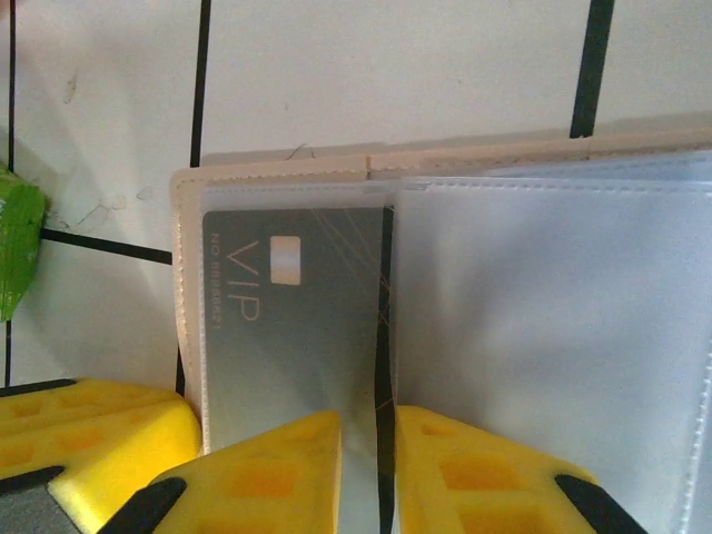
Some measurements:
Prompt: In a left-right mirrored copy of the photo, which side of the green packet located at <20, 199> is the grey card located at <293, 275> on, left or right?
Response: left

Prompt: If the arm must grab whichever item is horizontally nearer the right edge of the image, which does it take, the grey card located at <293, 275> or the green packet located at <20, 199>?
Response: the grey card

